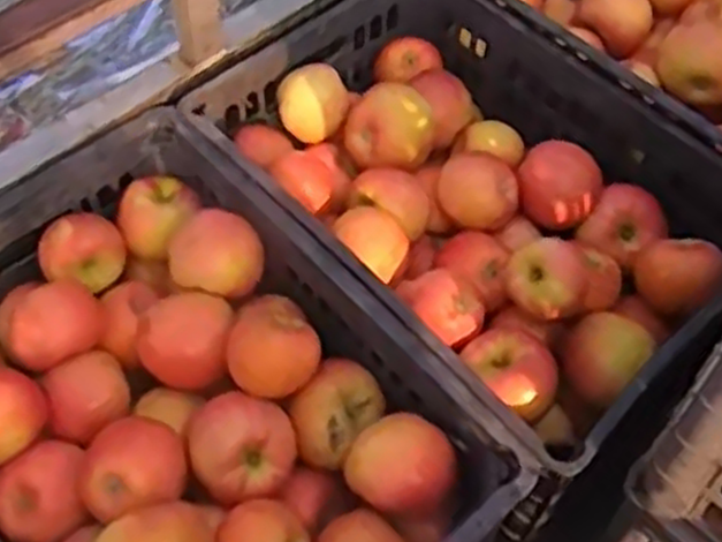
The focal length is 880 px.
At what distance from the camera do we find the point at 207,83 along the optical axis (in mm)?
852

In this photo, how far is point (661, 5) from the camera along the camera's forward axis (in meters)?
0.980

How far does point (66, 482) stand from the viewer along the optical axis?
712 mm

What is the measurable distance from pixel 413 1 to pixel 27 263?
1.642 feet

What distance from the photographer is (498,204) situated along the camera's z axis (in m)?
0.842

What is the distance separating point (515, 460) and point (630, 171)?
1.264ft

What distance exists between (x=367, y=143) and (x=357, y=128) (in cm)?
1.9

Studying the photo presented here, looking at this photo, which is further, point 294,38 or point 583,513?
point 294,38

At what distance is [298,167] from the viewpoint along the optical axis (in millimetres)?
854

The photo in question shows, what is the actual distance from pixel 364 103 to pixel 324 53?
0.102m

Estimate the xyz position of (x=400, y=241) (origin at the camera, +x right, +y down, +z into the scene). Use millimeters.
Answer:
(35, -28, 793)

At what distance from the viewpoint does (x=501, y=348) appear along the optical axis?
2.417 ft

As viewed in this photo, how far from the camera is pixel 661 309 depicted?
0.838m

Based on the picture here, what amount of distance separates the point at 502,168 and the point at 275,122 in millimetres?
246

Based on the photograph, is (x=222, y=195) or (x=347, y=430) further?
(x=222, y=195)

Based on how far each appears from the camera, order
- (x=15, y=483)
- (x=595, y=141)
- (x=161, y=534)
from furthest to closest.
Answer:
(x=595, y=141), (x=15, y=483), (x=161, y=534)

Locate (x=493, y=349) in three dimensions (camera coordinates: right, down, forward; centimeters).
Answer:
(10.9, 6.3, 73.9)

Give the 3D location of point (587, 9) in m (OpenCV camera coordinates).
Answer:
(0.260, -0.299, 0.984)

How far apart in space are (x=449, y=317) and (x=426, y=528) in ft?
0.551

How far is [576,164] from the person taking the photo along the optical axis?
2.858 ft

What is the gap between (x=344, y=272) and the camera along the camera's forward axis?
29.51 inches

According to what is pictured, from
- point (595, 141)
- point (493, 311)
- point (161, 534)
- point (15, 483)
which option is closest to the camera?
point (161, 534)

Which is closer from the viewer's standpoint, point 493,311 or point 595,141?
point 493,311
